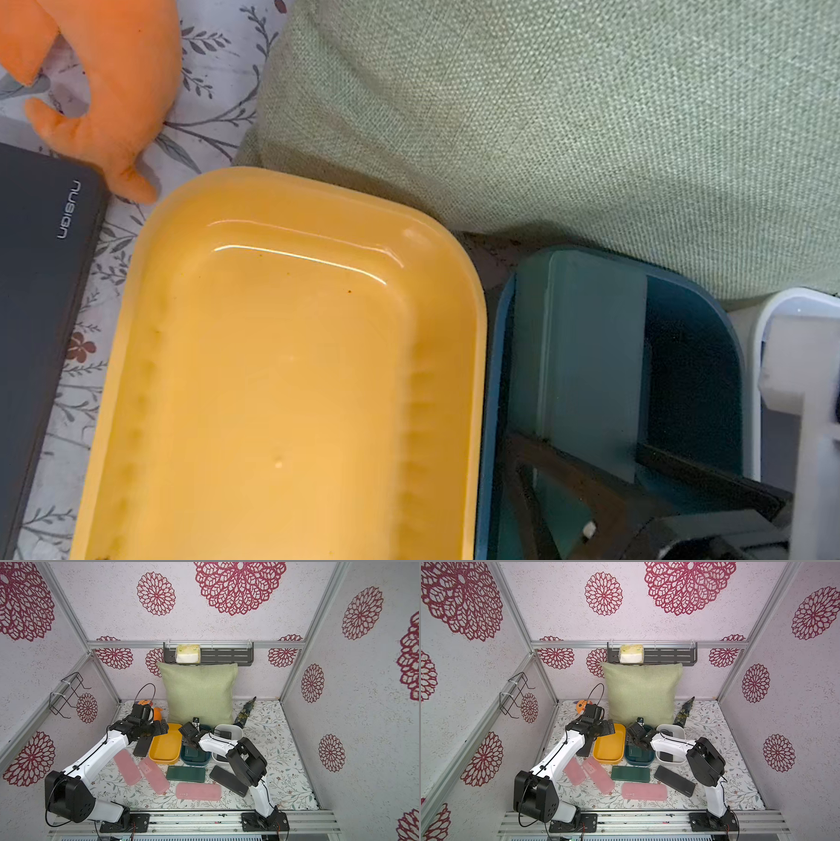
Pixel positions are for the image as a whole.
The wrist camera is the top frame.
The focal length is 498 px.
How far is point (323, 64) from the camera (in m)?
0.23
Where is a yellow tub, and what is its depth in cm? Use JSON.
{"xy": [463, 408], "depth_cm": 23.6}
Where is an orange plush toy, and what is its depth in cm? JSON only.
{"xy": [91, 7], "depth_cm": 22.1}
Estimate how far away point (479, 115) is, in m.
0.20
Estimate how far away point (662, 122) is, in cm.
18.5
